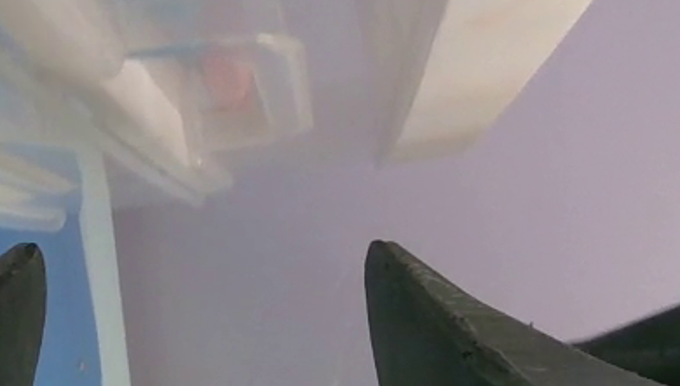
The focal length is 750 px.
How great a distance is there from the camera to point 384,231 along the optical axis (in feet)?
2.211

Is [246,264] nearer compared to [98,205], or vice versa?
[98,205]

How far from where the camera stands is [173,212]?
2.187 ft

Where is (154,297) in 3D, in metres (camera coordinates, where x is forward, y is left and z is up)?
(0.659, 0.168, -0.094)

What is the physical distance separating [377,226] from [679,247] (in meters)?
0.250

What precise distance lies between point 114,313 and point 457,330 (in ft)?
1.723

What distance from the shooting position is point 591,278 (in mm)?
676

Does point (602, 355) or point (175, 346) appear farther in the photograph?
point (175, 346)

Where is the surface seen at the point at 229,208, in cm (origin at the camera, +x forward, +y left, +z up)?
(67.0, 10.2, -1.4)

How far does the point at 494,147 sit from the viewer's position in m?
0.685

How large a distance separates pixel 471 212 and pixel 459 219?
0.48 inches

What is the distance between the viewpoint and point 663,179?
2.252 ft

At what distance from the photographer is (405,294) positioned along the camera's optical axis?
0.123m

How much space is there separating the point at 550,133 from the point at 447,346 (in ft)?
2.008

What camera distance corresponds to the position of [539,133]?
688 mm

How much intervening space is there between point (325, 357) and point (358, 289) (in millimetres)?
66

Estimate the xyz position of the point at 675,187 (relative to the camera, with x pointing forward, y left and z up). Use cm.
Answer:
(68.6, -27.9, 0.5)

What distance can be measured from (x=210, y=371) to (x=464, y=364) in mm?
591

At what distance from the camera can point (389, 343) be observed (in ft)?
0.439

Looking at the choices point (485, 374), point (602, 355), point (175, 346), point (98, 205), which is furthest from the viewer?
point (175, 346)

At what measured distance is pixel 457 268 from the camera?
26.51 inches

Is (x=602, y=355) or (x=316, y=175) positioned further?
(x=316, y=175)

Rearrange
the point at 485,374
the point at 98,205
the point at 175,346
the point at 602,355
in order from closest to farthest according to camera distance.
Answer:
the point at 485,374 < the point at 602,355 < the point at 98,205 < the point at 175,346
